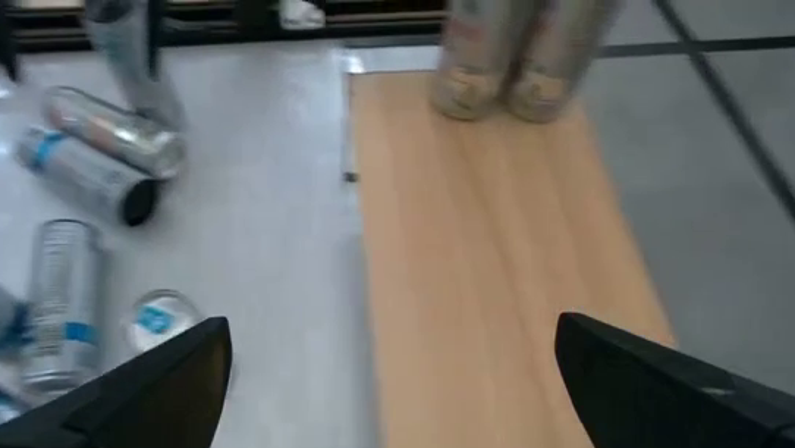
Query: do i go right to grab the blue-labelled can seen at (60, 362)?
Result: No
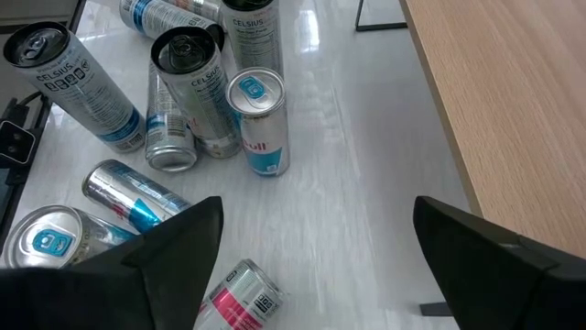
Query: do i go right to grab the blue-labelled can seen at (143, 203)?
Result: No
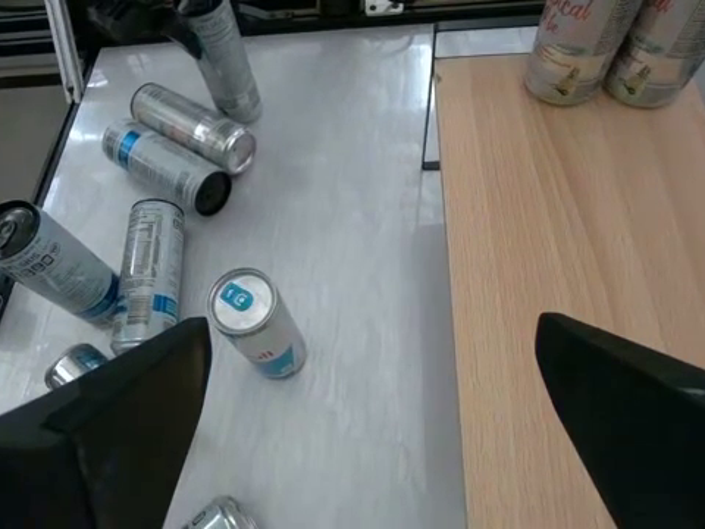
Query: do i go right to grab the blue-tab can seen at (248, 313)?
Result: No
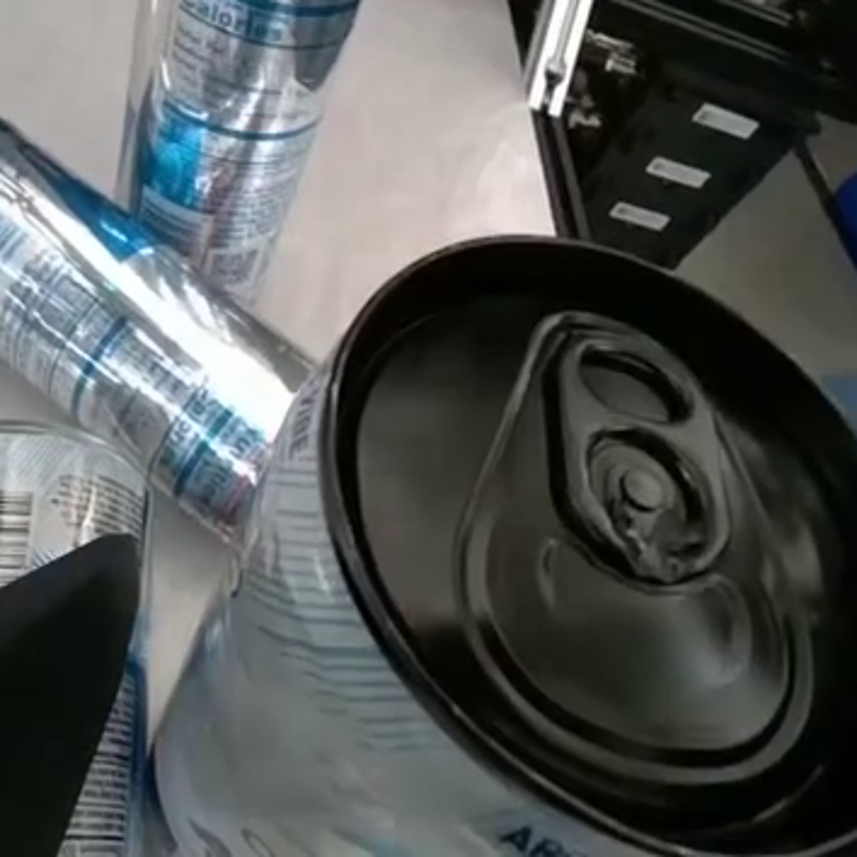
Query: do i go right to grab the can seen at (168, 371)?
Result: No
